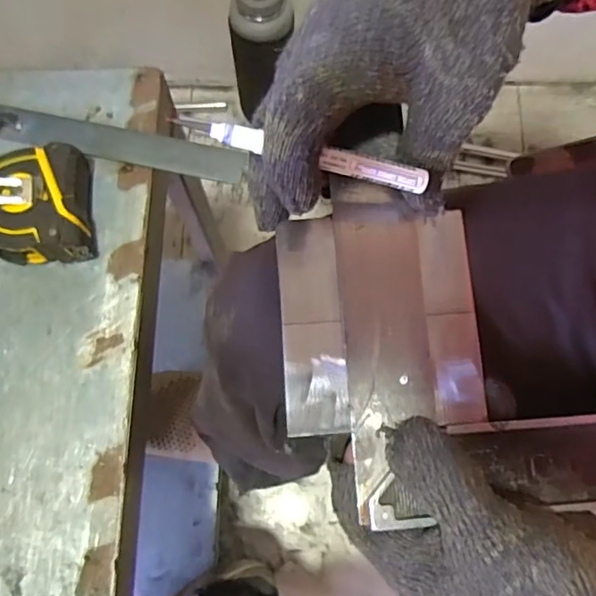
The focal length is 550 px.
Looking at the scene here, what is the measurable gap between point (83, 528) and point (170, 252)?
68.0 cm

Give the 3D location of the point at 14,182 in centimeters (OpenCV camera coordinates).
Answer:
(-17.7, -7.2, 34.5)

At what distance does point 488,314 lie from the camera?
0.962ft

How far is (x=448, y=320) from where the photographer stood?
286mm

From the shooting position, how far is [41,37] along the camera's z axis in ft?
2.909

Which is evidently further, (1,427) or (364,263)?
(1,427)

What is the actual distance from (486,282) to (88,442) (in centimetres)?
25.2

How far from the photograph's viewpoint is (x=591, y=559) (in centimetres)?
22.2

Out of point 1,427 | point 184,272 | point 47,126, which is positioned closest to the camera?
point 1,427

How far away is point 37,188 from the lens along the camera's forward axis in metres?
0.347

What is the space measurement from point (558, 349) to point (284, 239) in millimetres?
161

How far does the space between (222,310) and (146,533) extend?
0.499 metres

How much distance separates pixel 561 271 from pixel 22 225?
0.315 meters

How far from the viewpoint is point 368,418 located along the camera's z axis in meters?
0.270

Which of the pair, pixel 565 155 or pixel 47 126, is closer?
pixel 565 155

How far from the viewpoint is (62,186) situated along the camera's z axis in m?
0.349

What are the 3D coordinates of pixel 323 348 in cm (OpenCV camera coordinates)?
(1.3, 2.6, 27.7)

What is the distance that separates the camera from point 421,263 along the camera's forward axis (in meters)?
0.290

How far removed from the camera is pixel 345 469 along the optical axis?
0.270m

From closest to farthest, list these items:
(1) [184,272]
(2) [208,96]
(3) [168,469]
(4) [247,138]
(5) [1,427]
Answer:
(4) [247,138] < (5) [1,427] < (3) [168,469] < (1) [184,272] < (2) [208,96]

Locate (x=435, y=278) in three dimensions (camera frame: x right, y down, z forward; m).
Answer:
(0.072, -0.010, 0.289)

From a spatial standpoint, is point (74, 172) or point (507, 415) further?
point (74, 172)

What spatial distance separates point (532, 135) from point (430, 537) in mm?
938
